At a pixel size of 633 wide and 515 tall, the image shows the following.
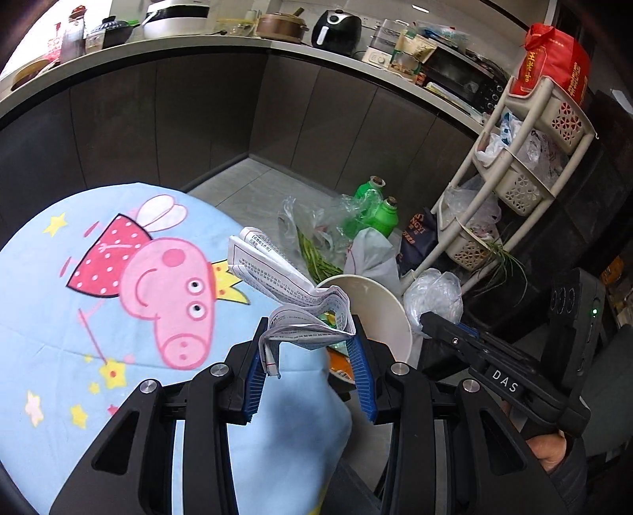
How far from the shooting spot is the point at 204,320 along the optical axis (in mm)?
215

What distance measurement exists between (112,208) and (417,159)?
119.4 cm

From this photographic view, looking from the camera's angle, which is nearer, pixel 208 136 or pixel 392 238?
pixel 208 136

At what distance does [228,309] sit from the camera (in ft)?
0.750

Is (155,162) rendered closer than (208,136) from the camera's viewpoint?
Yes

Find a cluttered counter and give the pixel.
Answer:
[277, 40]

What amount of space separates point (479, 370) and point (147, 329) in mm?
277

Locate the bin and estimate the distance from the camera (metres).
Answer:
(380, 305), 0.448 metres

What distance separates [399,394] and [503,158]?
0.716 m

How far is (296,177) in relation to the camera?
1.408 m

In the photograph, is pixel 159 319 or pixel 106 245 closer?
pixel 159 319

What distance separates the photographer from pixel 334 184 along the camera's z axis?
133.9 centimetres

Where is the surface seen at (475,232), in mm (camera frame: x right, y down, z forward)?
(573, -116, 697)

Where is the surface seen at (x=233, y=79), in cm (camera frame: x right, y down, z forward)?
(-37.0, -89.6, 86.5)

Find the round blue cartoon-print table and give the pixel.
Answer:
(59, 301)

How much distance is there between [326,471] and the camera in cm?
15.9

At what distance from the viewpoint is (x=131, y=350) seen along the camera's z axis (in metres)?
0.172

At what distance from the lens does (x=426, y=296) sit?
0.595 feet

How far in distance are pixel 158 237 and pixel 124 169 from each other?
2.392ft

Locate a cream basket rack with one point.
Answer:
(530, 159)

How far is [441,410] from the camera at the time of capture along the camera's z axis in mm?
62

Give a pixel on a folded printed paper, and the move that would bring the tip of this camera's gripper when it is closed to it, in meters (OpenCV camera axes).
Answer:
[277, 277], offset (-0.016, -0.029, -0.014)
